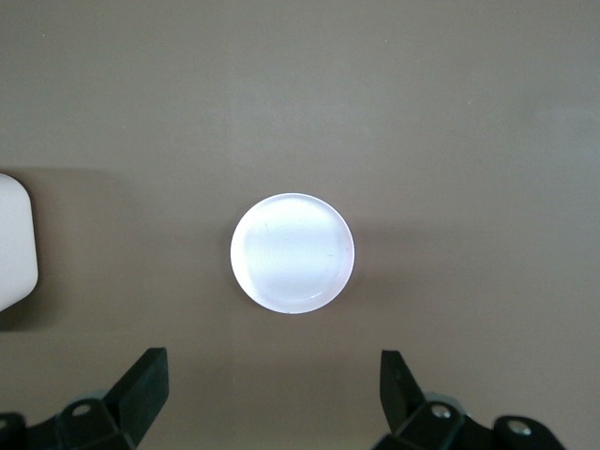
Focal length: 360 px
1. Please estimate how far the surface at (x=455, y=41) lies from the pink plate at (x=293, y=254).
38.7 cm
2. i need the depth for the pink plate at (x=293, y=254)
56.1 cm
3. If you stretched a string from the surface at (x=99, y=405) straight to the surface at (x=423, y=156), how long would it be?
52.0 cm
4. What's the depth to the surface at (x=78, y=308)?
57.8 cm
